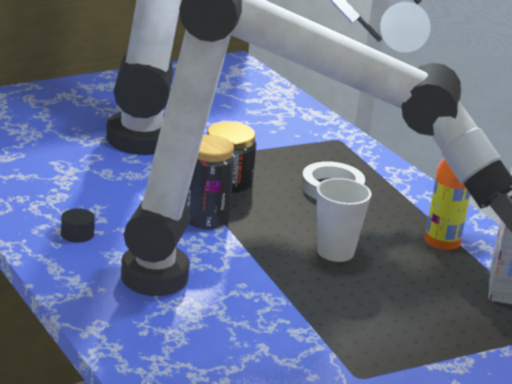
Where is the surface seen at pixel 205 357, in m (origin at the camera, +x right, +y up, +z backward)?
(-0.068, -0.221, -1.577)

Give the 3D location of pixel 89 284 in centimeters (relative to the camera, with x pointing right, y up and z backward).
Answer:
(-24.1, -13.4, -170.8)

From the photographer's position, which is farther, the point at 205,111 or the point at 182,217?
the point at 182,217

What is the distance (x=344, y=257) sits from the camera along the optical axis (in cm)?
182.2

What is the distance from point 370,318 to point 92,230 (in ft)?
1.471

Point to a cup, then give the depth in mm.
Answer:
[340, 217], 1777 mm

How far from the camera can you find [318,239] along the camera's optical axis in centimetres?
183.1

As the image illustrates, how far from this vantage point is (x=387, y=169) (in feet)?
6.970

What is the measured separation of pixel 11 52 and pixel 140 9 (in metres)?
0.393

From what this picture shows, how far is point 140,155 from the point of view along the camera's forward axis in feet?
6.843

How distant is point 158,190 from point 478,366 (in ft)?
1.645

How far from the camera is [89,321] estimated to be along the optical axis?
1.627m

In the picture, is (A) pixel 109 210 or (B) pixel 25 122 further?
(B) pixel 25 122

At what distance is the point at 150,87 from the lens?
6.677 ft

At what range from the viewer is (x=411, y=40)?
2032 millimetres

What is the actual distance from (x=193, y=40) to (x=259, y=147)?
0.648 m

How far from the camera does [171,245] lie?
65.13 inches

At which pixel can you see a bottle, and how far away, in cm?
[446, 210], 185.4 cm
